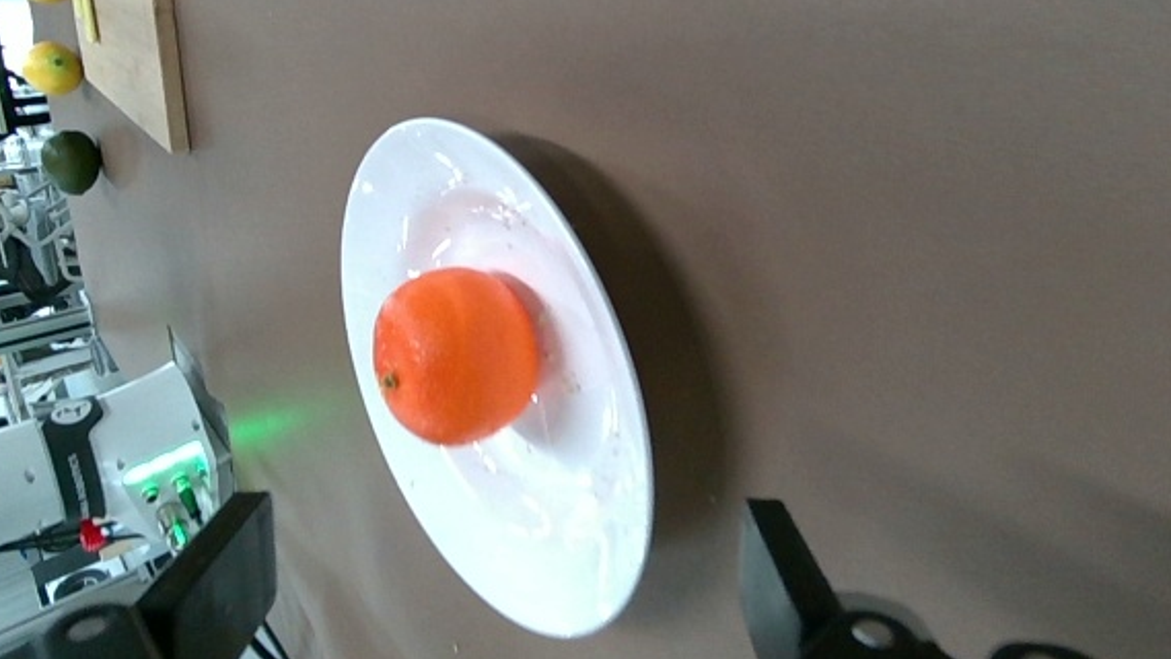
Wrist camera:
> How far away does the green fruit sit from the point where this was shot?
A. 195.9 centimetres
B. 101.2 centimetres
B.
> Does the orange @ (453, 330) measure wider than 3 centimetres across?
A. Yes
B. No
A.
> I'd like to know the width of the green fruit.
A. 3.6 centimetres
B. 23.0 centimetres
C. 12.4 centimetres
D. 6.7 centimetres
D.
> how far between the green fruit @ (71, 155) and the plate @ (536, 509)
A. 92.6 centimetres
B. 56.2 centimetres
A.
